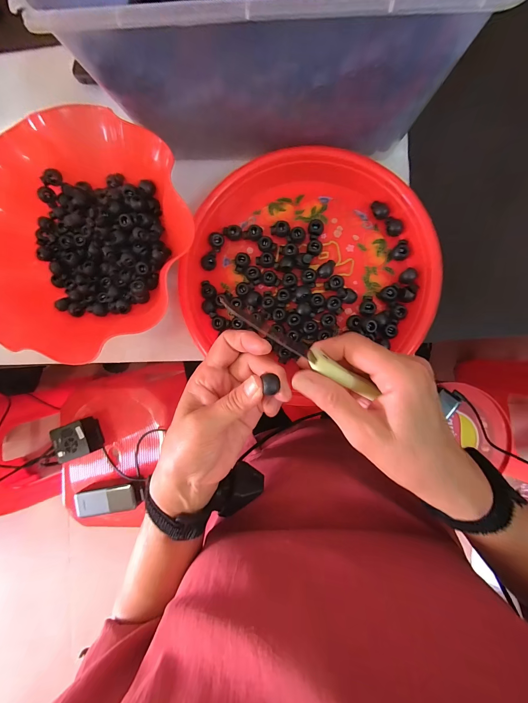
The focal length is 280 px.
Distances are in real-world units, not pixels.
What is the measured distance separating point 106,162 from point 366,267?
0.932 ft

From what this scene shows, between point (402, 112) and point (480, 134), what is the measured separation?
0.814ft

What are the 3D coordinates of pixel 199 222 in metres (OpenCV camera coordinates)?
(-0.065, -0.130, 0.282)

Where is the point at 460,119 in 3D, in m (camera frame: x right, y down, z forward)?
(0.273, -0.323, 0.390)

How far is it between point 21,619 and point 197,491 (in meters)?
2.413

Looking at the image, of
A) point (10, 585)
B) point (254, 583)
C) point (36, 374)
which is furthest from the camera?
point (10, 585)

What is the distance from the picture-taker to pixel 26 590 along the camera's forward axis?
1.665m

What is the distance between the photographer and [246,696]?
16.3 cm

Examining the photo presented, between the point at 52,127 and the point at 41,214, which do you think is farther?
the point at 41,214

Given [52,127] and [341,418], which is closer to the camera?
[341,418]

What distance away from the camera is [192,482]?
0.229 m

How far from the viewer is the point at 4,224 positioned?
29.0 centimetres

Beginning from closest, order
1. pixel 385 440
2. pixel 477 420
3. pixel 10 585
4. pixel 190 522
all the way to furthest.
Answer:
pixel 385 440
pixel 190 522
pixel 477 420
pixel 10 585

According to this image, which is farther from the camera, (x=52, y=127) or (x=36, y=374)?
(x=36, y=374)

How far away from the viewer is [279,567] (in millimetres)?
224

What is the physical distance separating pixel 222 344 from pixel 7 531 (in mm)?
2264

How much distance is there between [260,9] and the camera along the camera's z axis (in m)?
0.157

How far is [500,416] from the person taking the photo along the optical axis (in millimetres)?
658

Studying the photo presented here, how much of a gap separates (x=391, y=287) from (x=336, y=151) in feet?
0.458

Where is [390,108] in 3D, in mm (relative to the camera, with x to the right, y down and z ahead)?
(102, -195, 226)

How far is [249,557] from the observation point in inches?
9.45

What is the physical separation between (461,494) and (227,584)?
0.188 metres

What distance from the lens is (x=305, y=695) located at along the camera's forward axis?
0.495 feet
